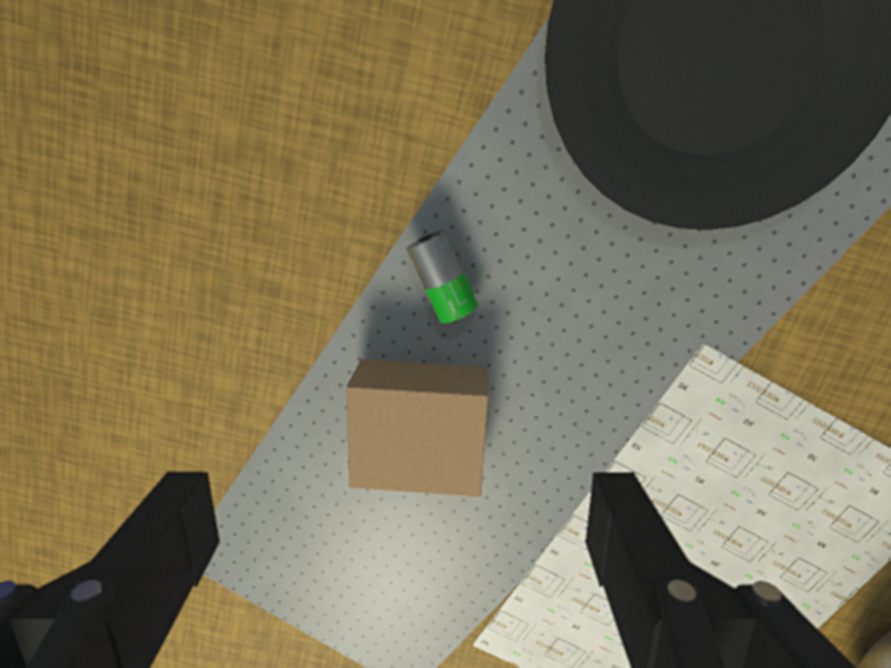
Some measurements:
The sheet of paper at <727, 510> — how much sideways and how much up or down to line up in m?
0.209 to the right / 0.171 down
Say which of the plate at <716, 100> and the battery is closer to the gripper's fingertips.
battery
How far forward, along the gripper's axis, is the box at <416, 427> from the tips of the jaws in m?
0.187
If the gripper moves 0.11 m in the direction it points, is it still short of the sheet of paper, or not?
Yes
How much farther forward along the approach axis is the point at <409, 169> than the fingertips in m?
0.237
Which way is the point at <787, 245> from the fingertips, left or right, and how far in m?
0.214 to the right
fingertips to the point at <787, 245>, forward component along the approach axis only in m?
0.219
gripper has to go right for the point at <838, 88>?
Yes
